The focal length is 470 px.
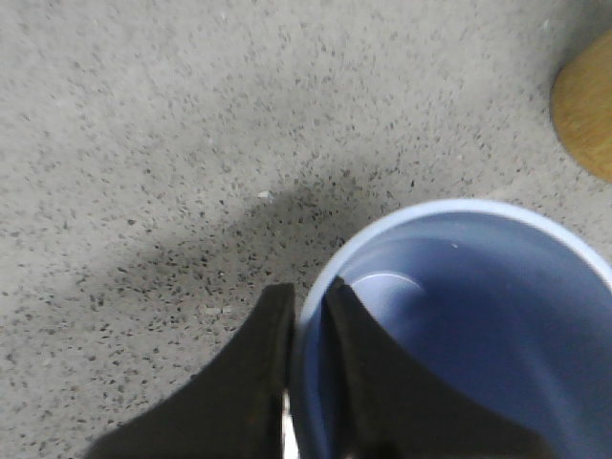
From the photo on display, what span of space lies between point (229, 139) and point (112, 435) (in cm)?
17.6

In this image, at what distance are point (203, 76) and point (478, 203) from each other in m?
0.16

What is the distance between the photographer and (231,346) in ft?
0.29

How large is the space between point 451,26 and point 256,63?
106mm

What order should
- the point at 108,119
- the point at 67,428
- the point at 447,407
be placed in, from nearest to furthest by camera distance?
the point at 447,407, the point at 67,428, the point at 108,119

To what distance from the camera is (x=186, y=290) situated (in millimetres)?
209

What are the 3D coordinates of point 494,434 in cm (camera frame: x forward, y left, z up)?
(6.2, -2.4, -2.9)

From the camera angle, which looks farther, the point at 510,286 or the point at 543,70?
the point at 543,70

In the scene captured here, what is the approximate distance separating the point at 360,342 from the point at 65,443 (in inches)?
6.54

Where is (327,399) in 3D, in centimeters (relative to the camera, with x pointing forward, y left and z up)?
(10.2, -0.4, -4.1)

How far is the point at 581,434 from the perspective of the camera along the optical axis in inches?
4.86

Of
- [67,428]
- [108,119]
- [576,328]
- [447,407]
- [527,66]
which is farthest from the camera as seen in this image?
[527,66]

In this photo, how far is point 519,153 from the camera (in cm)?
24.0

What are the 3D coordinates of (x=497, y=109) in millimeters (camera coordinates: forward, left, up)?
(244, -99, 51)

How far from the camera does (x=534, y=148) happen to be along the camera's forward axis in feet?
0.79

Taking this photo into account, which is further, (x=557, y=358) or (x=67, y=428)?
(x=67, y=428)

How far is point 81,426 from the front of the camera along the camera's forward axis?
19.4cm

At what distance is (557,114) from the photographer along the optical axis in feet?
0.79

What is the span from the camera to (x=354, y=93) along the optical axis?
0.776 ft

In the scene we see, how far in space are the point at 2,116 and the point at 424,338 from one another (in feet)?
0.69

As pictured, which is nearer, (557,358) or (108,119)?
(557,358)

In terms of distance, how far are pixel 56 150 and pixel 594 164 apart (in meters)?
0.26

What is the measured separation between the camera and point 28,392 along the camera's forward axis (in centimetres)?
19.5
